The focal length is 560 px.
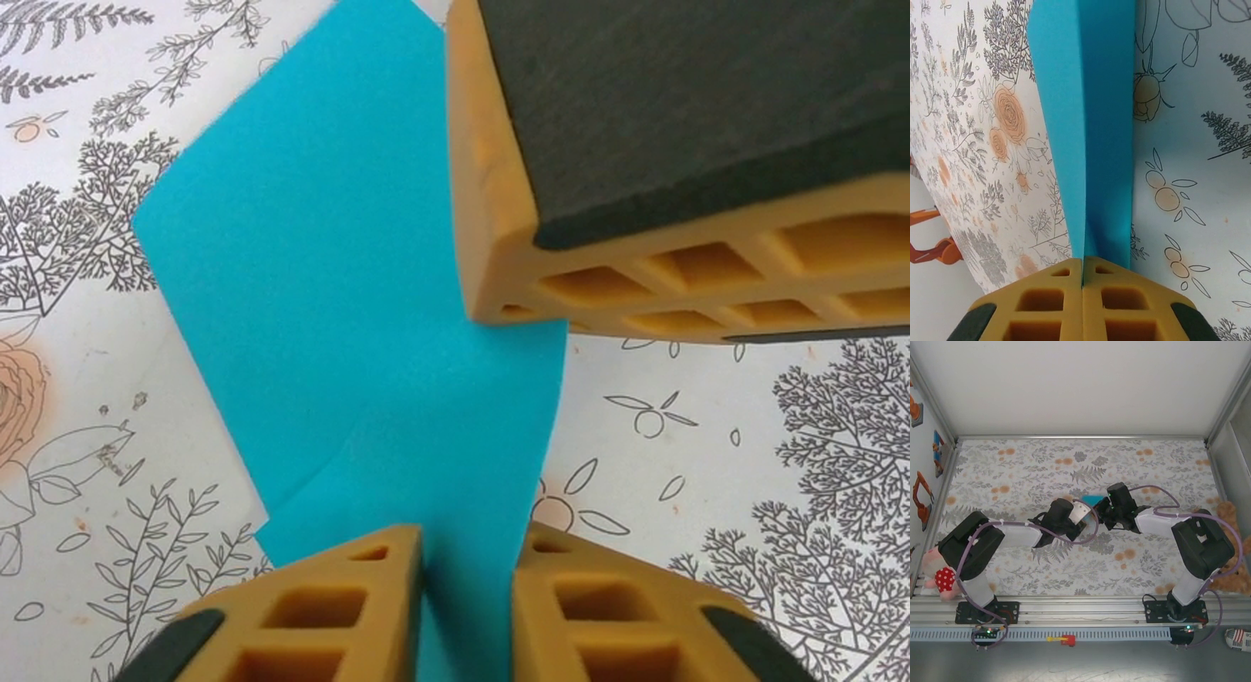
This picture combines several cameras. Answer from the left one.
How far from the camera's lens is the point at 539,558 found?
0.076 meters

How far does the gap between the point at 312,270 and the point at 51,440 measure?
77mm

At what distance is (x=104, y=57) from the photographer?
0.186 m

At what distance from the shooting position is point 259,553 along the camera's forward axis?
124 millimetres

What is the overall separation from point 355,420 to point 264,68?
12.4cm

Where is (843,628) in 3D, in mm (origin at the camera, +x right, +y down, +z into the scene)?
(80, 58, 112)

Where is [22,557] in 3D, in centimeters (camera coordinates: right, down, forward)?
(-9.7, 5.0, 12.7)

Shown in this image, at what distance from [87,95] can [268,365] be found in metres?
0.121

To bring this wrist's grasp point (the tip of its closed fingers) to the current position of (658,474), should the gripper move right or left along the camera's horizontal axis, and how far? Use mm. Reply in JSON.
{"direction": "right", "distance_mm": 45}

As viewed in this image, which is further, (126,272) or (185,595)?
(126,272)

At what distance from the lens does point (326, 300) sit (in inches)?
5.40

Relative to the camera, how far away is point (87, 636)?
0.120 m

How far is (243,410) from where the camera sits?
13.5 cm

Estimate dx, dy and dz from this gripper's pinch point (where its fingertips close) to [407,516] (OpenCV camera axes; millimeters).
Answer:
(-9, -3, 7)

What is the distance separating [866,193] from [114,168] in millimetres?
190

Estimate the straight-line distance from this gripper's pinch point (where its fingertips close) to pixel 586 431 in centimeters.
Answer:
4.9

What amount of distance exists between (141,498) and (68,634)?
0.100ft

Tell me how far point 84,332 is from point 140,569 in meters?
0.065

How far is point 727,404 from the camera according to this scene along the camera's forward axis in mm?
130

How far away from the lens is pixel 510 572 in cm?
7.8

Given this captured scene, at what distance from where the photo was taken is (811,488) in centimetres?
12.2

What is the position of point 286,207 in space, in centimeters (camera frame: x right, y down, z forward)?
(-4.3, -3.5, 14.7)

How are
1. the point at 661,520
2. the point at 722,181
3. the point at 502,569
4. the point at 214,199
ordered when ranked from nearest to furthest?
the point at 722,181
the point at 502,569
the point at 661,520
the point at 214,199

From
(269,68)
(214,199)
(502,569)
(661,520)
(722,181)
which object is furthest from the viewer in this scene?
(269,68)

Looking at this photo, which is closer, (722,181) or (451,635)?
(722,181)

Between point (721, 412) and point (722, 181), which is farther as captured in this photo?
point (721, 412)

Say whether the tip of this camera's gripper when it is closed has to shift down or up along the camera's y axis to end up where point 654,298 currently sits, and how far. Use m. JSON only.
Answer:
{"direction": "up", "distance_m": 0.039}
